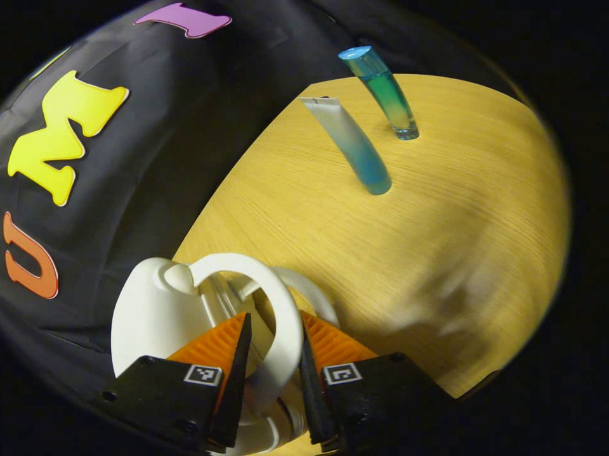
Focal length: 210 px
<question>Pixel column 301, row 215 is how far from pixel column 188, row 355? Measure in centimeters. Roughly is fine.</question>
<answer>~20 cm</answer>
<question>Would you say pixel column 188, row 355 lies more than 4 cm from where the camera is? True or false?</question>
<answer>true</answer>
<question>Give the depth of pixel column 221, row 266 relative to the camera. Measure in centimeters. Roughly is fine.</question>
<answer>~12 cm</answer>
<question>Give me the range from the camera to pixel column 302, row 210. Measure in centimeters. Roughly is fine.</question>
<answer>~24 cm</answer>
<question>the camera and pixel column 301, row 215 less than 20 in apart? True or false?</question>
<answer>true</answer>
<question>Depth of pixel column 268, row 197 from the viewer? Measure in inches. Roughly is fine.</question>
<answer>~12 in</answer>
